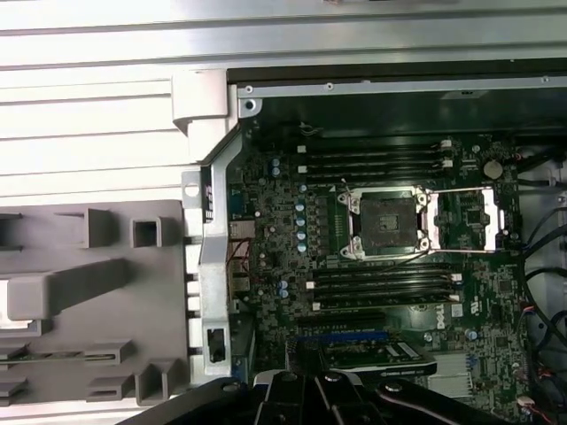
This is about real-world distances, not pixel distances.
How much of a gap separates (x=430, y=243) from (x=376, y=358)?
5.14 inches

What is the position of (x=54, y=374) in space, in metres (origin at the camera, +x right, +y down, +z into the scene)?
(-0.241, 0.166, 0.367)

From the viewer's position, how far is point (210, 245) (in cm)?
22.0

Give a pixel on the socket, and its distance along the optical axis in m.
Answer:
[387, 222], 0.363 m

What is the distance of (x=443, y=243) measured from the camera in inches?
14.41

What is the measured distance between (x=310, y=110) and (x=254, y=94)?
54 millimetres

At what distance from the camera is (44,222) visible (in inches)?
14.60

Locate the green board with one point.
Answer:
[496,302]

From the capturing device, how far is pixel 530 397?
1.194ft

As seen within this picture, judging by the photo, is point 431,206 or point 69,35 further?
point 69,35

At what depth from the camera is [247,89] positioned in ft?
0.705

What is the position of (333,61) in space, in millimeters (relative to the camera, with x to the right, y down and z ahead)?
(57, -172, 386)

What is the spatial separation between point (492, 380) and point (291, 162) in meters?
0.310

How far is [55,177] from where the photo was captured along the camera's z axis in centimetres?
37.8

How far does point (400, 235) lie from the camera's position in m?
0.362

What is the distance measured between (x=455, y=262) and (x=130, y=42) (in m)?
0.424

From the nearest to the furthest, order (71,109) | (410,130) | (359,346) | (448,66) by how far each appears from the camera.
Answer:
(448,66)
(359,346)
(410,130)
(71,109)

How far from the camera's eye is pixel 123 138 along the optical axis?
380mm

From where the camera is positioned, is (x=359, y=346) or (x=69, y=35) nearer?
(x=359, y=346)
